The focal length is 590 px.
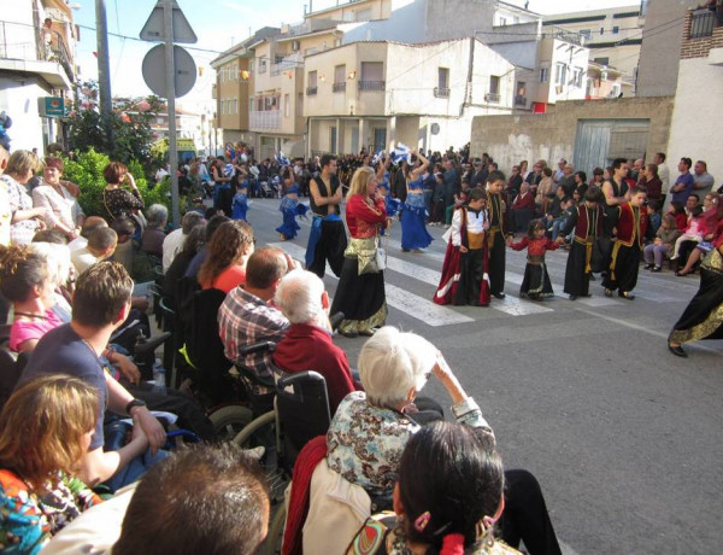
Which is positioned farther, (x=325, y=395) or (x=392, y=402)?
(x=325, y=395)

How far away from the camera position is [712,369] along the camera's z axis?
572cm

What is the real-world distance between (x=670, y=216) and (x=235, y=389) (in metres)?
10.2

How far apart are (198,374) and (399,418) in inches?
75.8

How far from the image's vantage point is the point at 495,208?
8039mm

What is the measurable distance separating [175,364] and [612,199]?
657cm

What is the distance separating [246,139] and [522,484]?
53793 millimetres

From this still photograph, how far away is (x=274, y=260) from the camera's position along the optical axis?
3.70 m

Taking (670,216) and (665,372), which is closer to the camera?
(665,372)

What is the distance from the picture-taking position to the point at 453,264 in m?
7.91

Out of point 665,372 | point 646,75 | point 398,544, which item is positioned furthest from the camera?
point 646,75

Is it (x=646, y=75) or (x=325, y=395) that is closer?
(x=325, y=395)

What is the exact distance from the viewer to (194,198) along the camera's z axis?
42.7 feet

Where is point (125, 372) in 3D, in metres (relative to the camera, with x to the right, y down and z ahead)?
(-1.48, 0.59, 3.71)

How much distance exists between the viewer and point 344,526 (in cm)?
222

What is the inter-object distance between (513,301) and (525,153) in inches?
487

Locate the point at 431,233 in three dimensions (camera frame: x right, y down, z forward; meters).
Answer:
(1.80, -1.13, 15.15)

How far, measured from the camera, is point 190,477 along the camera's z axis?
54.2 inches

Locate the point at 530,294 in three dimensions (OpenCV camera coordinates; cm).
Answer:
(238, 25, 831)

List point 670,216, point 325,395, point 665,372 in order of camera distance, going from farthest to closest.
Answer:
point 670,216 > point 665,372 > point 325,395

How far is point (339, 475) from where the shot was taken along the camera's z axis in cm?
229

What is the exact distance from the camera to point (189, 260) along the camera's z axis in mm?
5035

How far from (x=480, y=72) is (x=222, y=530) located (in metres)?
35.5
